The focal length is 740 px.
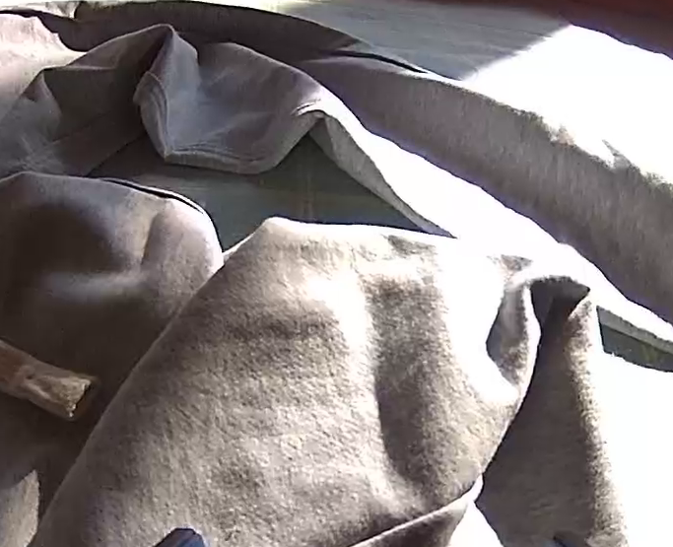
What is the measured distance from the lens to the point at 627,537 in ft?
0.553

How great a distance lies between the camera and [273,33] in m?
0.504

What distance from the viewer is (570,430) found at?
7.45 inches

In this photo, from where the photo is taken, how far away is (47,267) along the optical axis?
24.4cm

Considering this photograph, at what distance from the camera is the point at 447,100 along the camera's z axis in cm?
42.8

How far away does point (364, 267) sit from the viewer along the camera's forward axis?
0.696 ft

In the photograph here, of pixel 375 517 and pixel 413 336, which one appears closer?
pixel 375 517

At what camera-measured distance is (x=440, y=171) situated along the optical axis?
0.396m

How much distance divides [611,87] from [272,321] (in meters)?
0.512

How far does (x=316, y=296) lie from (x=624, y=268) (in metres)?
0.216

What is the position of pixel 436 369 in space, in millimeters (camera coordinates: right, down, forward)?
(25, 24, 184)

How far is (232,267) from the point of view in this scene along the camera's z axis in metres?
0.200

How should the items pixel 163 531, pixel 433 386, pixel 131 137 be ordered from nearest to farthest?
pixel 163 531 → pixel 433 386 → pixel 131 137

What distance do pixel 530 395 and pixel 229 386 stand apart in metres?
0.083

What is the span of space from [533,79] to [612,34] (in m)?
0.264

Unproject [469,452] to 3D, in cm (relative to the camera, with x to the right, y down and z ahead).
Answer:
(3.1, 4.2, 16.8)

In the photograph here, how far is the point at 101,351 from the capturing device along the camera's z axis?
0.707ft

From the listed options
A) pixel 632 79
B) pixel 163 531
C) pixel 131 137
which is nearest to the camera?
pixel 163 531

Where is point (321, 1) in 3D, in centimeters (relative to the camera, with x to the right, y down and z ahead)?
(-1.6, -25.1, 64.8)

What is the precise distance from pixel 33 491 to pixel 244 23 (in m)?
0.396

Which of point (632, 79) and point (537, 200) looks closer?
point (537, 200)

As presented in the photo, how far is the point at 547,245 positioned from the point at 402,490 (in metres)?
0.227
